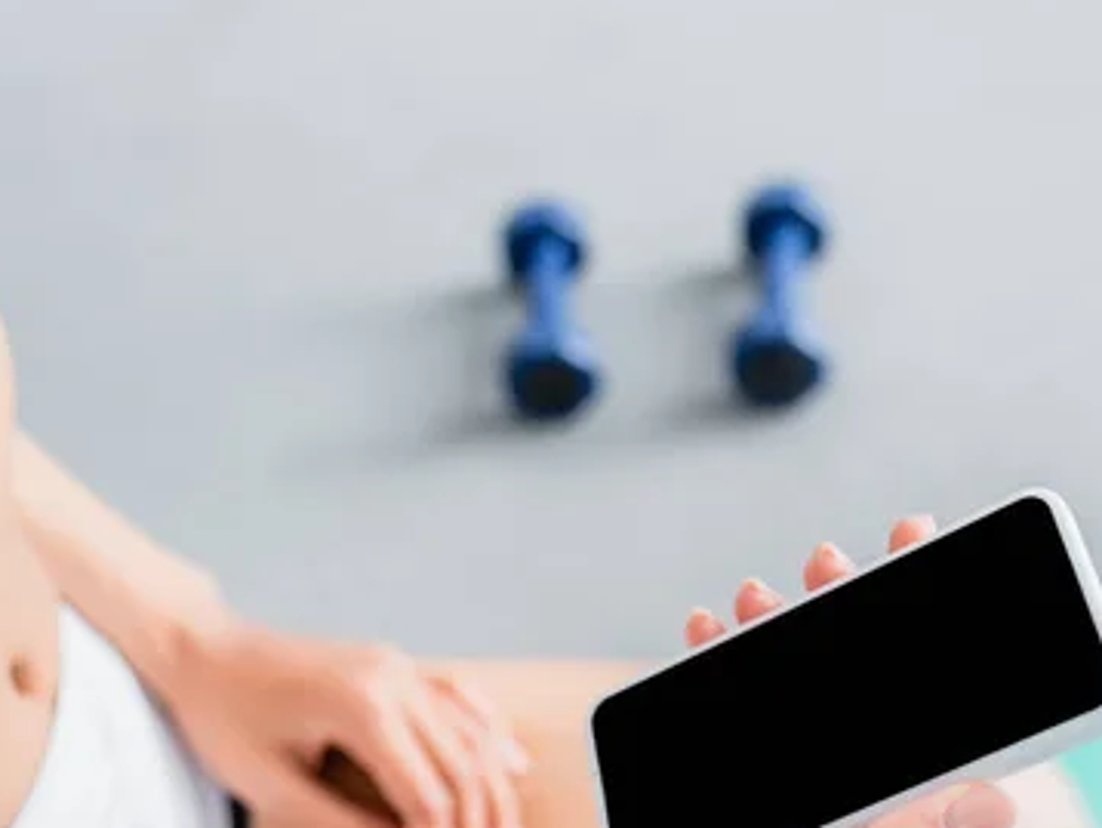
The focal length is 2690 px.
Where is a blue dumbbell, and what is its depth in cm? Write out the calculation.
Location: (549, 315)
Endpoints: (543, 201), (552, 420)
Span in the image = sqrt((552 - 543)^2 + (420 - 201)^2) = 219 px
Real span ≈ 16.1 cm
Depth = focal length * real span / span in the image = 2690 * 16.1 / 219 = 197.8 cm
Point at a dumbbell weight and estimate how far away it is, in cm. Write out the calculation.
Location: (780, 306)
Endpoints: (774, 404), (786, 183)
Span in the image = sqrt((786 - 774)^2 + (404 - 183)^2) = 221 px
Real span ≈ 15.9 cm
Depth = focal length * real span / span in the image = 2690 * 15.9 / 221 = 193.5 cm
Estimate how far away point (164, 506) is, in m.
2.024
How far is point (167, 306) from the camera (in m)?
2.182
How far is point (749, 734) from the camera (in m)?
1.154
